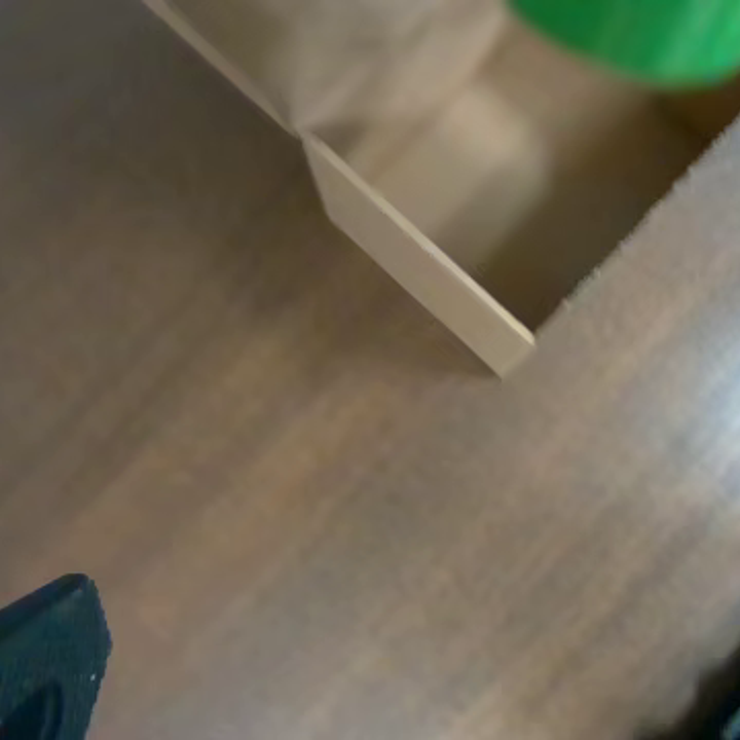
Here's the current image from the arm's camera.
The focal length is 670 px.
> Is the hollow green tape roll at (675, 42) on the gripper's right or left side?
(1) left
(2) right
(2) right
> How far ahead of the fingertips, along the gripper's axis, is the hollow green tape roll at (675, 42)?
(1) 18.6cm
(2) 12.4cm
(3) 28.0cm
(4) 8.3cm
(2) 12.4cm
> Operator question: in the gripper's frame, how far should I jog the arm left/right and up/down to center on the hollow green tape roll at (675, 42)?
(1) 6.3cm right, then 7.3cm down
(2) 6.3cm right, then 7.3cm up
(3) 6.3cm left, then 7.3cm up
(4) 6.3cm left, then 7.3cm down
(2) 6.3cm right, then 7.3cm up
